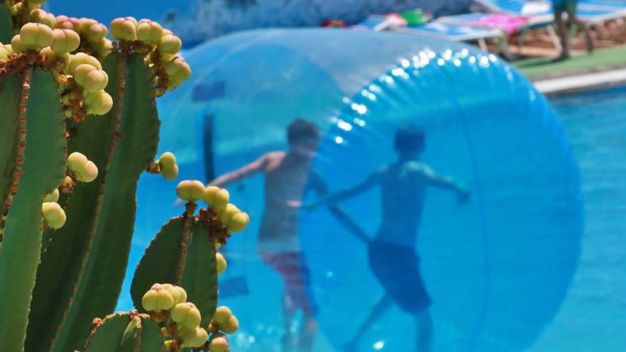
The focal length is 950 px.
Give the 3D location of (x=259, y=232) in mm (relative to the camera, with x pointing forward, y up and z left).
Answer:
(4305, -258, 243)

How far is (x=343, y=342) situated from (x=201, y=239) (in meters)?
2.69

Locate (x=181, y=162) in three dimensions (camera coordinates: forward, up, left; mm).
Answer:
(4777, 69, 663)

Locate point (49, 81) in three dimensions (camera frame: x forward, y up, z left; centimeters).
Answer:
(125, 13, 35)

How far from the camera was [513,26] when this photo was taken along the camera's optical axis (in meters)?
14.4

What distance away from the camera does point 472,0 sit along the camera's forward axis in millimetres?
17533

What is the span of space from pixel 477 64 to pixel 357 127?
2.58 feet

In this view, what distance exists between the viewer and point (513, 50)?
50.6 ft

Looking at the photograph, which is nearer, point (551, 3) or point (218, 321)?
point (218, 321)

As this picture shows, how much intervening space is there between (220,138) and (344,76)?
2.31ft

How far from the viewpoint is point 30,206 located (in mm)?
1304

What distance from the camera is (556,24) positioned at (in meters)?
13.9

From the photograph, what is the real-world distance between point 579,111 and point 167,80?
33.8 ft

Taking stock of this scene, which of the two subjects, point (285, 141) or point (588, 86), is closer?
point (285, 141)

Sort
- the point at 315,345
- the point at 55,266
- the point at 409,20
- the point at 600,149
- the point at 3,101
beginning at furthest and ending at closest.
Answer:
1. the point at 409,20
2. the point at 600,149
3. the point at 315,345
4. the point at 55,266
5. the point at 3,101

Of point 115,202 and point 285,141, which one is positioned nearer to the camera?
point 115,202

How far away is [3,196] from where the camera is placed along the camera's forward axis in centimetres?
129

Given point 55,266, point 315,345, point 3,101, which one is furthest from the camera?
point 315,345

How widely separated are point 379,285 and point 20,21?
268 cm

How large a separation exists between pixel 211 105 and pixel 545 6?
41.4 feet

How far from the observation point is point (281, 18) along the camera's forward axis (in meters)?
15.6

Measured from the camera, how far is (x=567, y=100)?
11560 mm

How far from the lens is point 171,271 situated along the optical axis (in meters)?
1.64
